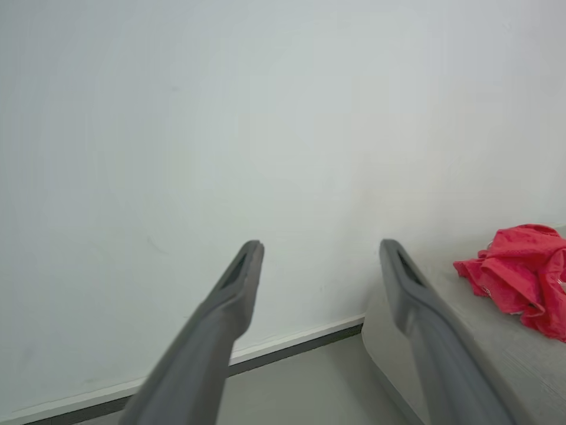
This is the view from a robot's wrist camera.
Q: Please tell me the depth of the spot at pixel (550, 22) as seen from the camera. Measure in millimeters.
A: 647 millimeters.
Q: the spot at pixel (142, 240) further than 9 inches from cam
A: Yep.
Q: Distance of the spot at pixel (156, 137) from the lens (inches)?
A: 17.5 inches.
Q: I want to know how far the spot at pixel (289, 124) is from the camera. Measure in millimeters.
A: 512 millimeters.
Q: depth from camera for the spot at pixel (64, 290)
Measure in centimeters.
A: 47.6 centimeters.
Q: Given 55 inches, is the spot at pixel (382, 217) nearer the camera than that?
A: Yep.
